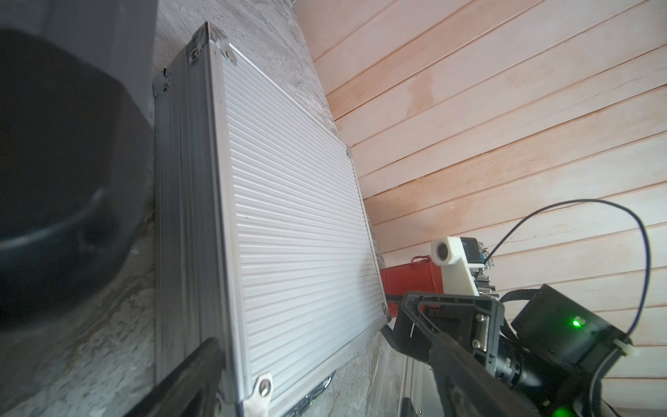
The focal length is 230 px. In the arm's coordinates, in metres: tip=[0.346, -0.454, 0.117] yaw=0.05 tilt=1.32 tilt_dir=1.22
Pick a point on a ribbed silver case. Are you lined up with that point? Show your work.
Ribbed silver case: at (267, 275)
Going straight down, the gripper lands at: (268, 353)
Gap right in the picture ≈ -0.009 m
Gap up in the picture ≈ 0.032 m
Picture right, in the arm's axes = (cos(yaw), sin(yaw)) = (cos(0.05), sin(0.05)) = (0.999, 0.050)
Picture up, in the arm's axes = (-sin(yaw), cos(yaw)) = (-0.050, 0.999)
Move = gap right × picture right + gap up × picture up = -0.009 × (0.999, 0.050) + 0.032 × (-0.050, 0.999) = (-0.011, 0.032) m
New position = tip + move = (0.346, -0.454) + (-0.011, 0.032) = (0.335, -0.422) m
Distance to move = √((-0.011)² + 0.032²) = 0.034 m
Lined up (within 0.02 m)? 0.034 ≥ 0.02, so no
